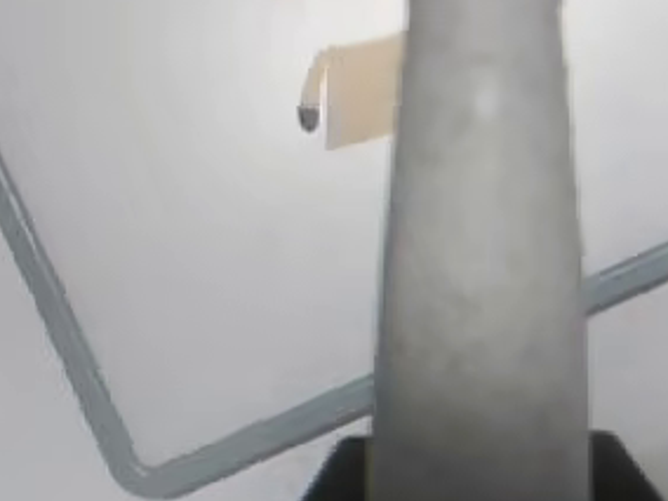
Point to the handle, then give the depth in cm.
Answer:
[483,238], 9.2 cm

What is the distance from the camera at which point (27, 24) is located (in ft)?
1.01

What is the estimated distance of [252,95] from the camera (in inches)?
11.70

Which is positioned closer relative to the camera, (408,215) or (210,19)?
(408,215)

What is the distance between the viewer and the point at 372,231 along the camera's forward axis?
293 mm

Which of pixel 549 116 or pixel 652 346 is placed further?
pixel 652 346

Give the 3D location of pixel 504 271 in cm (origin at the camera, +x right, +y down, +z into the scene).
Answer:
(1.4, 0.2, 9.1)

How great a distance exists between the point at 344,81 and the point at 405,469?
0.698 ft

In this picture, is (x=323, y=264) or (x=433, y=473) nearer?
(x=433, y=473)

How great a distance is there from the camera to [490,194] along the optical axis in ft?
0.31

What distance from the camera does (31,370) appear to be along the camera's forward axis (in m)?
0.31

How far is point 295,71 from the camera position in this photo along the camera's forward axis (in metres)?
0.29

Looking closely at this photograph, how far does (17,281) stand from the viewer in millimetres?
311

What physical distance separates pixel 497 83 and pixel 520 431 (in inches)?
1.17

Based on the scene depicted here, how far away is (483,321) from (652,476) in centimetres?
21.6

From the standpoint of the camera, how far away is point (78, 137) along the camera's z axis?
305 mm

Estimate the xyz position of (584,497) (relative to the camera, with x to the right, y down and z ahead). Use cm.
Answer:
(2.0, 2.0, 9.1)

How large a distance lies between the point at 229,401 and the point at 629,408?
0.335ft
